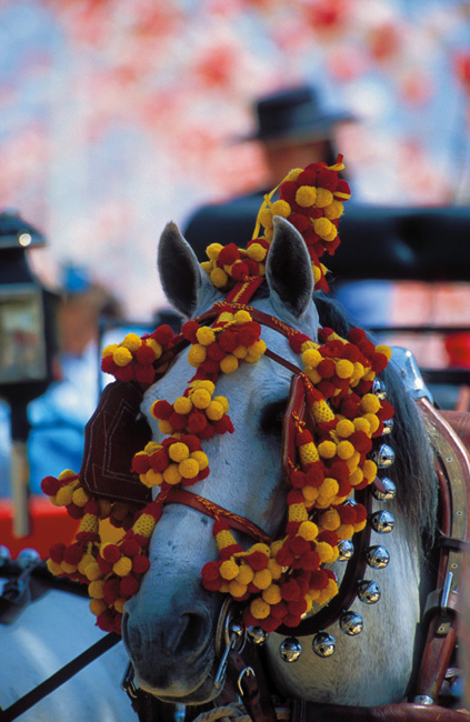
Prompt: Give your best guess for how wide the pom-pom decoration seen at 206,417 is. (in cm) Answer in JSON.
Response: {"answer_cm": 45.3}

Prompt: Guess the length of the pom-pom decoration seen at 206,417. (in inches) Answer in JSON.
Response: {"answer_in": 31.8}

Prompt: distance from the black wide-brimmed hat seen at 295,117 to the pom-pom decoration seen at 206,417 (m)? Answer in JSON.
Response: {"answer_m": 2.537}

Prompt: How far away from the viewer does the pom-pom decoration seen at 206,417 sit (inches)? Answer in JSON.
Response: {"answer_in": 71.9}

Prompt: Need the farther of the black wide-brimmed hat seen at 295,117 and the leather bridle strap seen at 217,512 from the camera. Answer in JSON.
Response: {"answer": "black wide-brimmed hat"}

